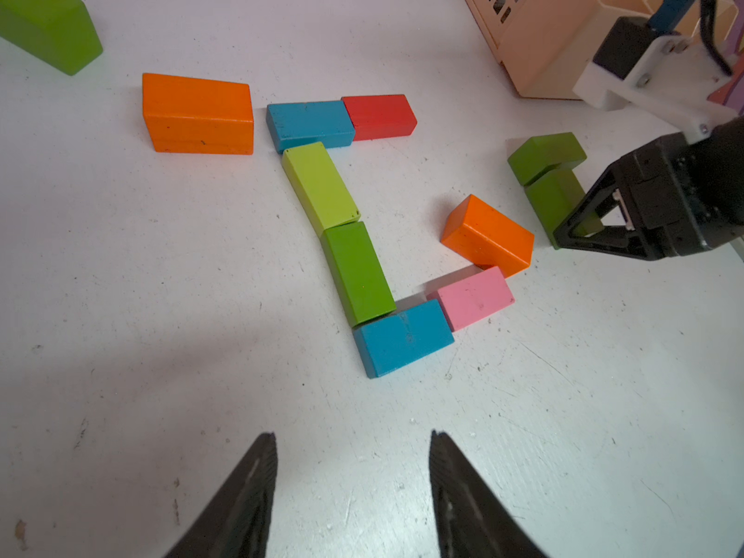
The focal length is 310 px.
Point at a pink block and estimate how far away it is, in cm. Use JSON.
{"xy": [471, 299], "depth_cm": 21.6}
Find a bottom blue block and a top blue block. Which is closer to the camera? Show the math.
Bottom blue block: at (397, 340), depth ≈ 18.9 cm
Top blue block: at (301, 122), depth ≈ 22.2 cm
Depths: 18.9 < 22.2
Closer: bottom blue block
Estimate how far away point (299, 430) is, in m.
0.169
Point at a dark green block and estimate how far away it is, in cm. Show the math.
Location: (366, 297)
Edges: (340, 226), (374, 318)
Span in pixels = √((374 - 340)² + (318 - 226)²) = 98 px
Real span ≈ 6.0 cm
Depth = focal length · real span / span in pixels = 310 · 6.0 / 98 = 19.0 cm
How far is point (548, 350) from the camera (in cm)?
24.1
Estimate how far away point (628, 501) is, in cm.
21.8
